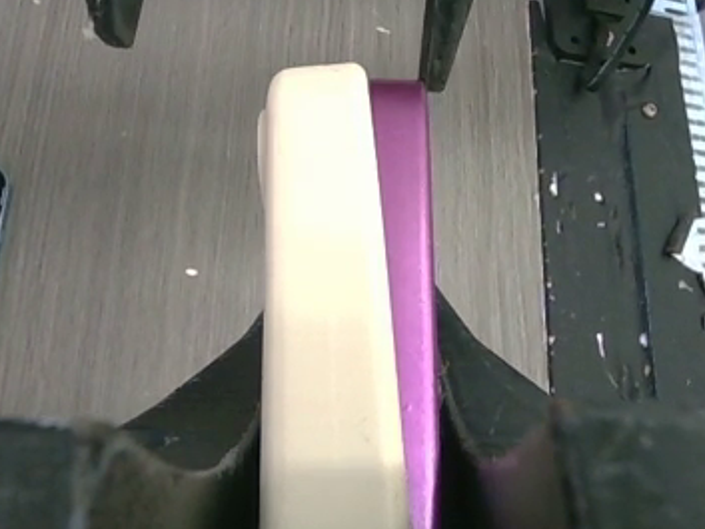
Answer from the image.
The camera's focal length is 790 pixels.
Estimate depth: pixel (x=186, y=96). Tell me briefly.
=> Depth: 418 millimeters.
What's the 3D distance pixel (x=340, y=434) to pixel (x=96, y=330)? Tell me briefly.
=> Straight line: 331 millimeters.
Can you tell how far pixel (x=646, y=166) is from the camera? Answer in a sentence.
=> It's 469 millimeters away.
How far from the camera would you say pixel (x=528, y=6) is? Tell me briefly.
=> Depth: 489 millimeters.
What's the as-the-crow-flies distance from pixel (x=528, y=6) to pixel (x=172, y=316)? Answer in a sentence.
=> I get 295 millimeters.
